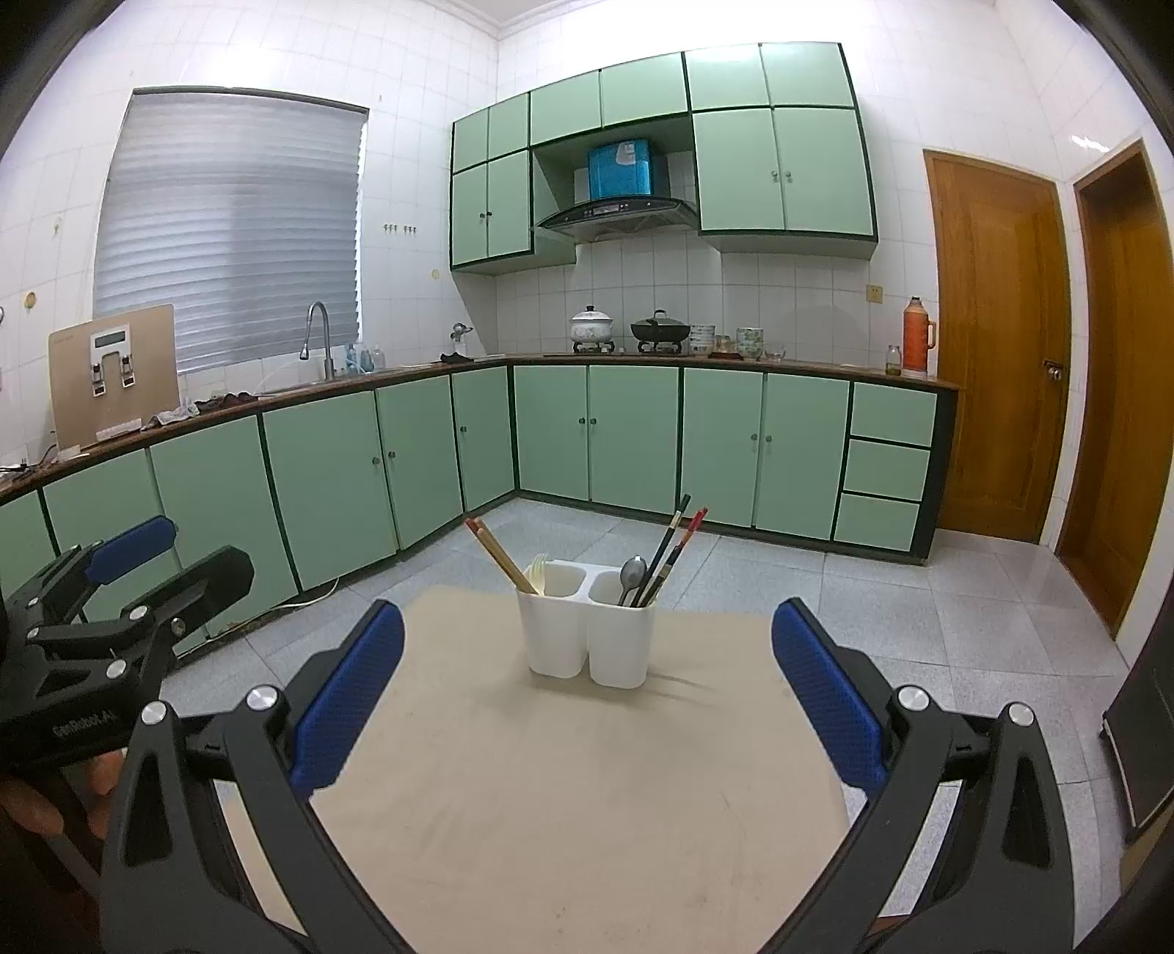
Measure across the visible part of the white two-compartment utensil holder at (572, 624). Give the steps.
Actual span: about 14.2 cm
Opposite edges: (521, 615), (651, 631)
Span in the image = sqrt((651 - 521)^2 + (631 - 615)^2) = 131 px
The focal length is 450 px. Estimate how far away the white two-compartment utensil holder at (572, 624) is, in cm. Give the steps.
Distance = focal length * actual span / span in the image = 450 * 14.2 / 131 = 48.8 cm
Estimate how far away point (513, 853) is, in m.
0.277
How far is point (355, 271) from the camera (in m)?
1.929
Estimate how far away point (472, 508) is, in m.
2.225
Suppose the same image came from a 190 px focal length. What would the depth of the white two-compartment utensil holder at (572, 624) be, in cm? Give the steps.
Distance = focal length * actual span / span in the image = 190 * 14.2 / 131 = 20.6 cm
